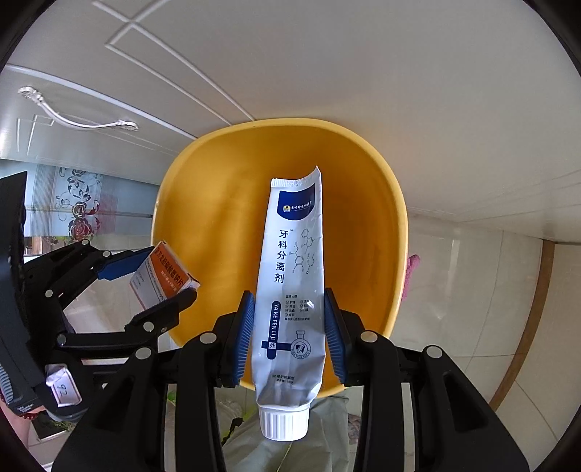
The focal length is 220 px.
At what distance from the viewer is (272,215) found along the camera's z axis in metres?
0.146

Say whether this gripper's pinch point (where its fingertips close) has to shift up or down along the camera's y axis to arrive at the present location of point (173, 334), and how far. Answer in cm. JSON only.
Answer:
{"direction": "down", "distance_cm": 5.5}

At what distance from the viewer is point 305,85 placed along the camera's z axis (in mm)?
98

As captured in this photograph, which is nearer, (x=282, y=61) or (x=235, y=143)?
(x=282, y=61)

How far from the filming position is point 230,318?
3.61 inches

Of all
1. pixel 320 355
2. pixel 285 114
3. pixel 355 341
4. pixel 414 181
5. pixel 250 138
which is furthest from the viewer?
pixel 414 181

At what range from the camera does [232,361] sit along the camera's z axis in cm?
6.8

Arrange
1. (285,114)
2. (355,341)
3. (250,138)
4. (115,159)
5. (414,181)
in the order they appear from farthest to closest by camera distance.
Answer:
1. (115,159)
2. (414,181)
3. (250,138)
4. (285,114)
5. (355,341)

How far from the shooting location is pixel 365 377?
61 millimetres

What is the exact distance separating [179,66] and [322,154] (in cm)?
13.5

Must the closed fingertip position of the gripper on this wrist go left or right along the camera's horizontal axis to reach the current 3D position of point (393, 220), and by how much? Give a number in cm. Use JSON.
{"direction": "right", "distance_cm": 6.3}

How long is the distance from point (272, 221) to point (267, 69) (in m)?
0.092

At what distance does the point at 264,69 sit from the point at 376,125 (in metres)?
0.082

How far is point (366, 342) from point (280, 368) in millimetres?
53

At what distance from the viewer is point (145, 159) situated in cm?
28.5

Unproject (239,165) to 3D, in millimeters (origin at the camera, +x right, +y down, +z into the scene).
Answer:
(-53, -78, 224)

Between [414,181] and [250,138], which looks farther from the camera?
[414,181]

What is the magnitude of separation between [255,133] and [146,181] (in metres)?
0.528

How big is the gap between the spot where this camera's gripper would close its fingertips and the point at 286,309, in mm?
13

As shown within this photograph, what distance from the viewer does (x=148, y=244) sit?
731mm

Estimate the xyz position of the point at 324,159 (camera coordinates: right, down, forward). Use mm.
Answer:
(31, -72, 193)

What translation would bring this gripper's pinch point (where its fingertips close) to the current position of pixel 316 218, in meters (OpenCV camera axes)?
(0.015, -0.049, 0.005)

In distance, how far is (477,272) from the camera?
18.42 inches

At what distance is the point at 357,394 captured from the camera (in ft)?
1.802

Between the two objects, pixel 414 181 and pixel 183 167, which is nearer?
pixel 183 167

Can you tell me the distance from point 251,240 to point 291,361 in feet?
0.804

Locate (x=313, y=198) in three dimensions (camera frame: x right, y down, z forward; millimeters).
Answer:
(15, -26, 142)
